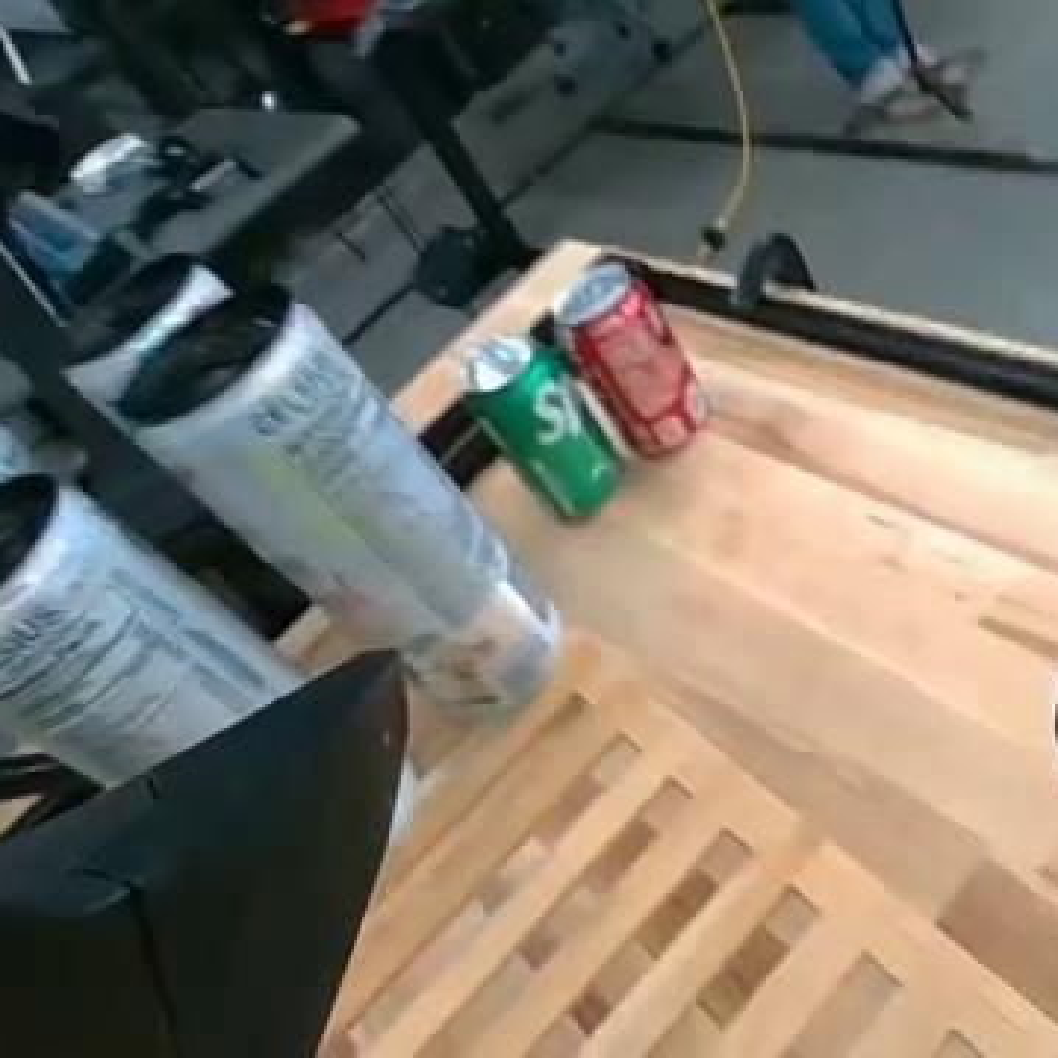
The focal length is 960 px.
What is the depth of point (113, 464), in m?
0.59
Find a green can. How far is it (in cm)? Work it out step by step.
Position in the image: (520, 390)
Edges: (484, 342), (605, 502)
Apparent size = sqrt((605 - 484)**2 + (502 - 342)**2) = 201 px
Real size ~ 13.1 cm
Distance = focal length * real size / apparent size = 960 * 13.1 / 201 = 62.6 cm
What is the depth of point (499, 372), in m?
0.59
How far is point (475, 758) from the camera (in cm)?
33.4
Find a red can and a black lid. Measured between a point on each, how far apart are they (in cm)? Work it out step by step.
Red can: pixel (620, 337), depth ~ 59.1 cm
Black lid: pixel (207, 355), depth ~ 25.2 cm
Gap across the image ~ 11.7 cm
Depth gap = 59.1 - 25.2 = 33.9 cm
Straight-line distance = sqrt(gap across the image**2 + depth gap**2) = sqrt(11.7**2 + 33.9**2) = 35.9 cm
